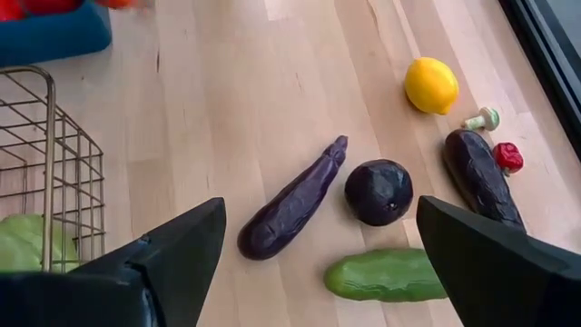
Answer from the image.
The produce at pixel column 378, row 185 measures 7cm across.
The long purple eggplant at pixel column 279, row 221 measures 4cm across.
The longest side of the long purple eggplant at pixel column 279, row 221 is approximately 15cm.
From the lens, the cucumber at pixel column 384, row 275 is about 27cm away.
